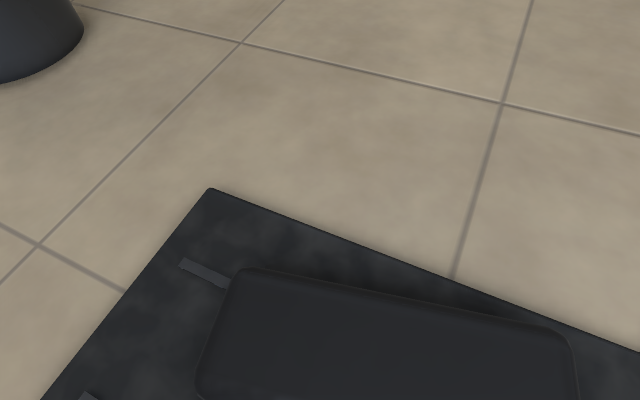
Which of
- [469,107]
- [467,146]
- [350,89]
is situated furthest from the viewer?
[350,89]

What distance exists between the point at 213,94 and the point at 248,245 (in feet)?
1.036

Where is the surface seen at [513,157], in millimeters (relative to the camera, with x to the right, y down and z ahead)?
(264, -58, 491)

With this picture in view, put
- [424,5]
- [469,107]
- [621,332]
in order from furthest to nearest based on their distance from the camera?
[424,5] > [469,107] > [621,332]

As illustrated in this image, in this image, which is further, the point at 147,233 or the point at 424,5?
the point at 424,5

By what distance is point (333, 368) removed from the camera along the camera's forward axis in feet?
0.920

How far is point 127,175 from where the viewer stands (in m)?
0.517

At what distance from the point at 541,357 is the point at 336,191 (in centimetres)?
28.3

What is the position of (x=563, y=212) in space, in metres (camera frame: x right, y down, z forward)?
(0.296, 0.015, 0.437)

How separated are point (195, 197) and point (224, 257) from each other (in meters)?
0.118

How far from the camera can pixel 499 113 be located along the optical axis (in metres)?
0.541

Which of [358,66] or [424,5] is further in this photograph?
[424,5]

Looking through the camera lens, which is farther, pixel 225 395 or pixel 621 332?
pixel 621 332

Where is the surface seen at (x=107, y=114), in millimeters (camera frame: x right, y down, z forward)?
(-353, -142, 597)

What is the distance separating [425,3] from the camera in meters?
0.734

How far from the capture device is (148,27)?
749 millimetres

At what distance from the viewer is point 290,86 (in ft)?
1.997

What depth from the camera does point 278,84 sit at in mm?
614

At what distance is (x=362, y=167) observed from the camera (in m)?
0.498

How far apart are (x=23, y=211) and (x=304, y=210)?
15.20 inches

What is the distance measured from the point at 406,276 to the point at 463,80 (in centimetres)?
37.4

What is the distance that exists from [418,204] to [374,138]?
0.418 feet

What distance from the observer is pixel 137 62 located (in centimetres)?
67.8
